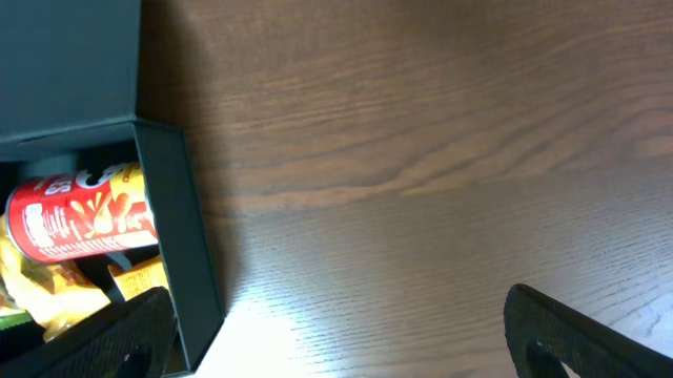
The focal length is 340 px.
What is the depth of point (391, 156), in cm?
31.2
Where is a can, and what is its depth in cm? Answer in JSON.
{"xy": [80, 215], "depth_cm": 21.4}
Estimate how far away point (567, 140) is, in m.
0.322
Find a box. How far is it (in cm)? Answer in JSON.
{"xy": [74, 129], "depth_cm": 21.0}
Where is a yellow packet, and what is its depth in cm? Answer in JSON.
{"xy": [145, 277], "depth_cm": 25.0}
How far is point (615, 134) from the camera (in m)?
0.325
